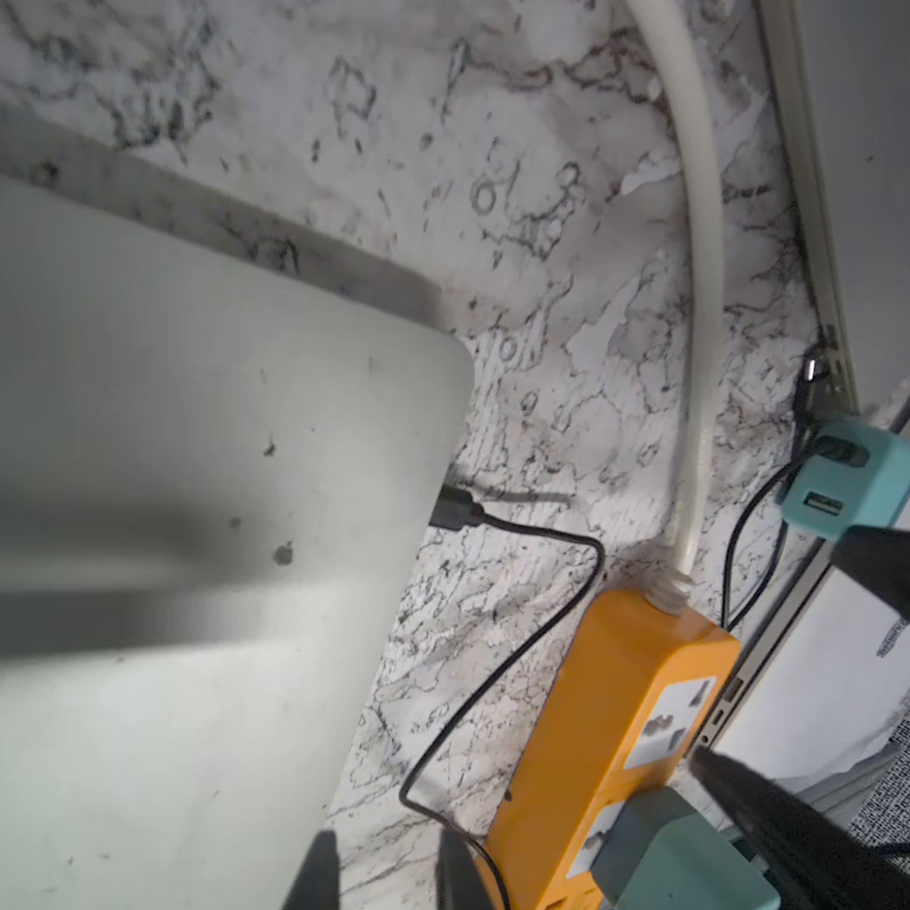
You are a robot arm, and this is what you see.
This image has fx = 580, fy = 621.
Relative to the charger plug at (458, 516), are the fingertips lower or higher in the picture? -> lower
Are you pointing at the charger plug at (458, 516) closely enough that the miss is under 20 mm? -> no
